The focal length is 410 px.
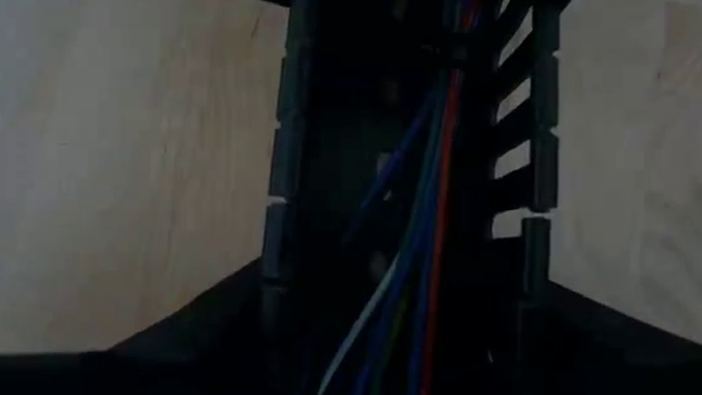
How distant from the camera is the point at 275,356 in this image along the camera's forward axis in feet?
0.26

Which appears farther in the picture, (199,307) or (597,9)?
(597,9)

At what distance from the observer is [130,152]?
0.362 feet

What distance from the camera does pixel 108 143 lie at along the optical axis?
4.35 inches

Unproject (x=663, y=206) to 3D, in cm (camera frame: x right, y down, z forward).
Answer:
(8.7, 0.3, 11.4)

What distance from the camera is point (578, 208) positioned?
0.11 meters

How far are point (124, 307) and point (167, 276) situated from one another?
0.53 inches

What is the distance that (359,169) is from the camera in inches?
4.22

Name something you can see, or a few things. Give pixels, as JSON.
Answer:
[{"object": "cables", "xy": [435, 195]}]

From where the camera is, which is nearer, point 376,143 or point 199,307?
point 199,307

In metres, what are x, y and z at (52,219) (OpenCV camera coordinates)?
(-0.080, 0.006, 0.108)

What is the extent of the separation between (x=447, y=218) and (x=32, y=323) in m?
0.11

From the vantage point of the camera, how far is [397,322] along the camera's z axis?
99 millimetres

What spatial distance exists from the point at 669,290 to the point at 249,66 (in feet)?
0.43

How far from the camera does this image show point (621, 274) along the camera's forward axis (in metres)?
0.11

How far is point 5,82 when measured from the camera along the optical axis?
0.367 feet

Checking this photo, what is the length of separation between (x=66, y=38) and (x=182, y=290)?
79mm
